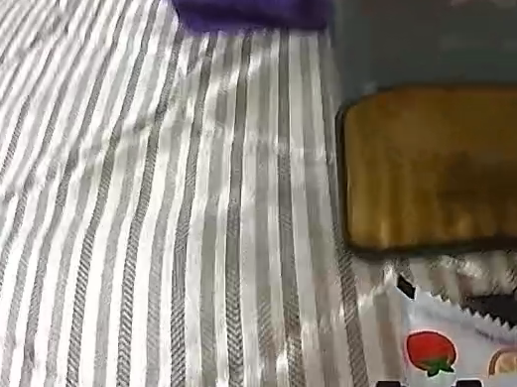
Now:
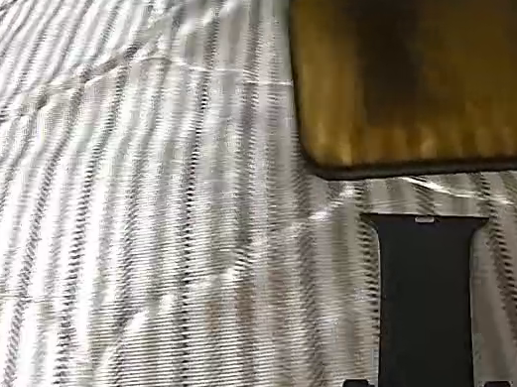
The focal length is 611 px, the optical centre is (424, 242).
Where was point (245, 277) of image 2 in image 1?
[296, 363]
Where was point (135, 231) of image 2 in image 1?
[182, 314]
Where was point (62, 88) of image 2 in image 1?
[90, 152]
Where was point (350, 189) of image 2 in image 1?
[392, 273]
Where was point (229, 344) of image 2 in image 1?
out of view
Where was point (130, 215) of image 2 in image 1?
[175, 297]
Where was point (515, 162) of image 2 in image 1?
out of view
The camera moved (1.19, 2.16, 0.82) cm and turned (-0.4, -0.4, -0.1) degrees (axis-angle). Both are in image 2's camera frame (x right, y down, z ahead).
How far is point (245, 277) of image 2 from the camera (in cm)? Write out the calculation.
Same point in image 1: (296, 363)
Lens distortion: too large to triangulate
Depth ≈ 14.6 cm
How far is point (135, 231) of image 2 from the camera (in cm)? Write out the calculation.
Same point in image 1: (182, 314)
Lens distortion: too large to triangulate
Depth ≈ 15.1 cm
